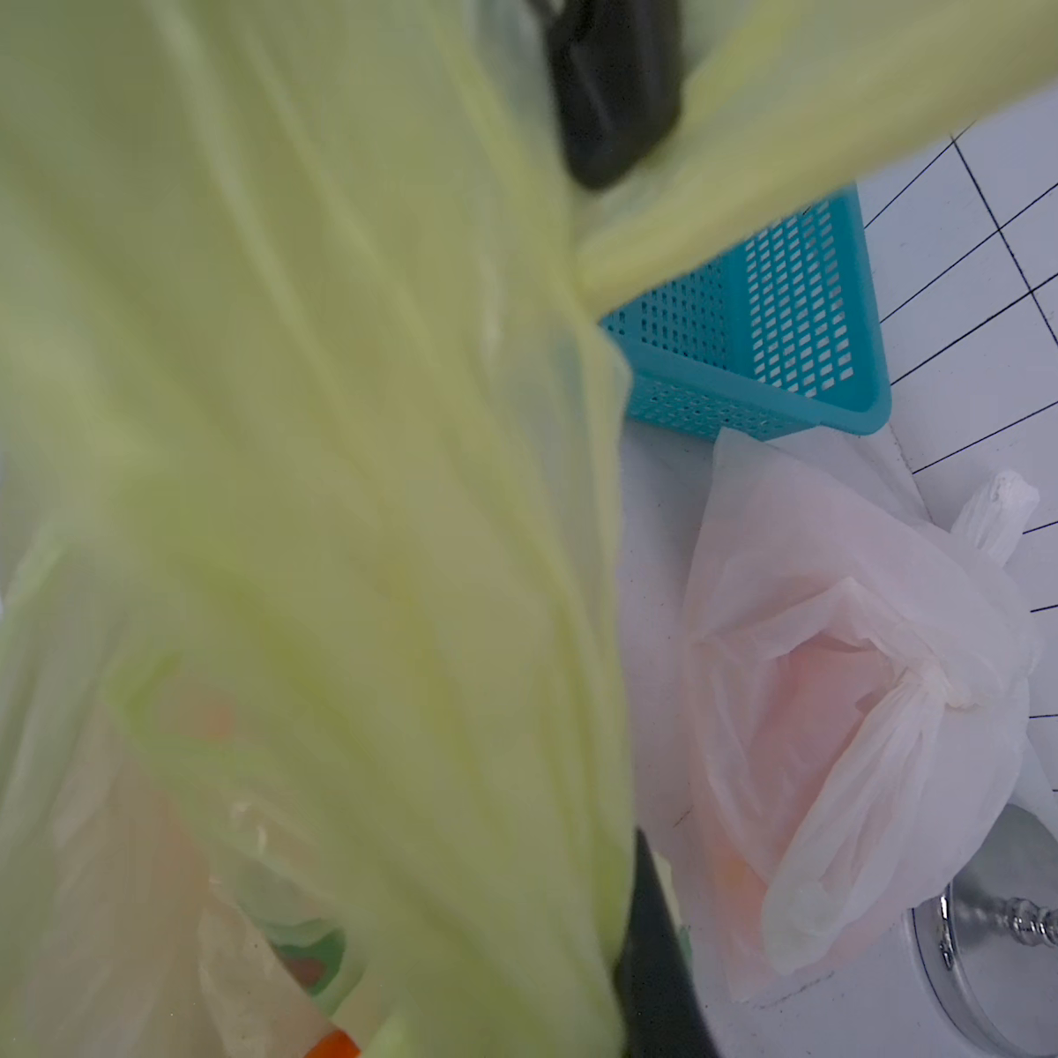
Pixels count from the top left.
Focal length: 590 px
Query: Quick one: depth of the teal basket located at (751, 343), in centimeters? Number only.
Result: 46.9
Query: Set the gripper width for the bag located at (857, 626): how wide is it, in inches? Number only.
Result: 7.2
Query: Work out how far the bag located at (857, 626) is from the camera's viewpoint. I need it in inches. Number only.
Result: 12.6
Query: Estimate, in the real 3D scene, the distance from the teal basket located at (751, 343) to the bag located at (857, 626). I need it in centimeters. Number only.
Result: 24.0
